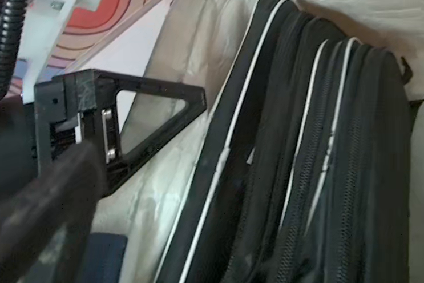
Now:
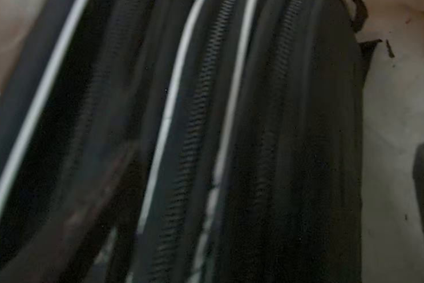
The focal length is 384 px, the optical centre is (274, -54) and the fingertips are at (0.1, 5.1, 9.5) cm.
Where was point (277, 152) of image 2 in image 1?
[362, 121]
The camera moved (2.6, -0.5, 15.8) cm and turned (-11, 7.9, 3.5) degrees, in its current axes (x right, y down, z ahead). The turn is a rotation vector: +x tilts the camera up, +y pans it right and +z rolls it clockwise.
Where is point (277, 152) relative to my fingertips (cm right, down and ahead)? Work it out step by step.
Same point in image 1: (362, 121)
Lens distortion: small, but non-square pixels can throw off triangulation
Depth ≈ 13.1 cm
Right of the camera ≈ 0.1 cm
Down from the camera ≈ 6.5 cm
Offset = (right, down, depth) - fingertips = (0.1, 6.5, 13.1) - (0.1, 5.1, 9.5) = (0.0, 1.4, 3.6) cm
Between the fingers? no
